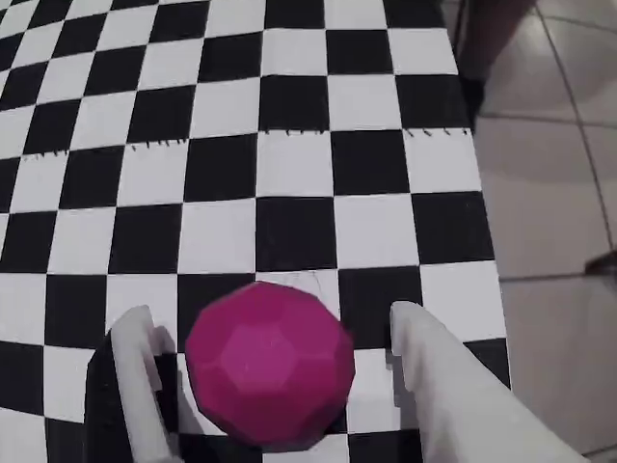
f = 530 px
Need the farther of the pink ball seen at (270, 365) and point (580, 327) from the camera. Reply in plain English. Point (580, 327) is more distant.
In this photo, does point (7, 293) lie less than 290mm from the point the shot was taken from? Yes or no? Yes.
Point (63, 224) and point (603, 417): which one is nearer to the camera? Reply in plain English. Point (63, 224) is in front.
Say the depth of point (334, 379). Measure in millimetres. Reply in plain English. Looks like 92mm.
